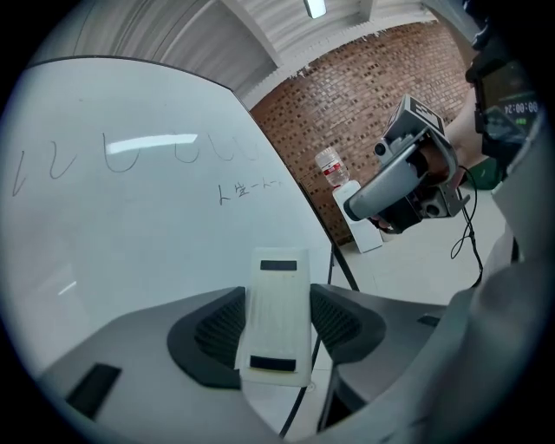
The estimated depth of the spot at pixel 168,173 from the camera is 15.1 cm.
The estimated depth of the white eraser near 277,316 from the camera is 7.0 cm.
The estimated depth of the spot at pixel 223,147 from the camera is 26.4 cm.
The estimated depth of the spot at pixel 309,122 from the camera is 143.7 cm.
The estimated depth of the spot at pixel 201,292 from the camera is 13.2 cm.
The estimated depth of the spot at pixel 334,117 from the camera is 131.8 cm.
